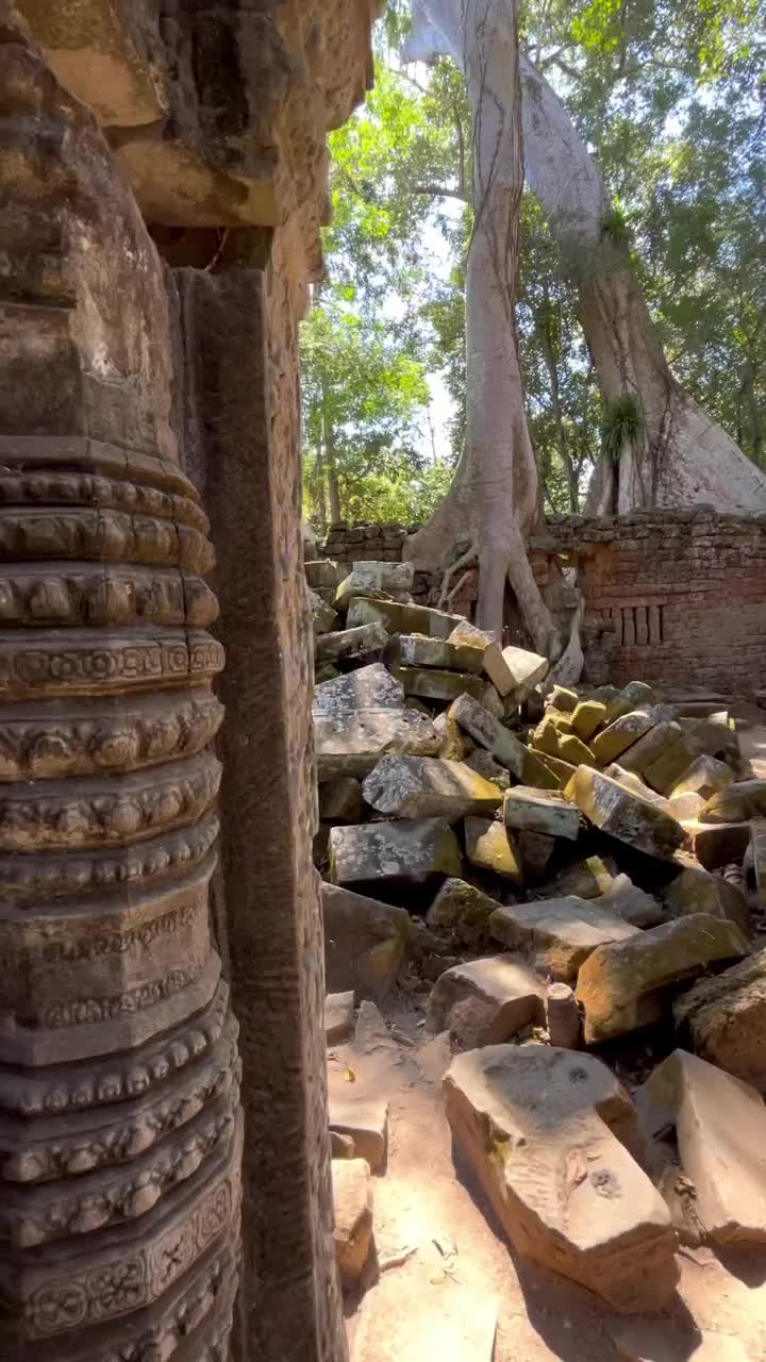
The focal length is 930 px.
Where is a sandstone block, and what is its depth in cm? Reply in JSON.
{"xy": [565, 1167], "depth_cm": 264.8}
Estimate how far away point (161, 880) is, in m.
1.44
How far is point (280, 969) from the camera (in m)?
1.93
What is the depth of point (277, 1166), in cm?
195.4
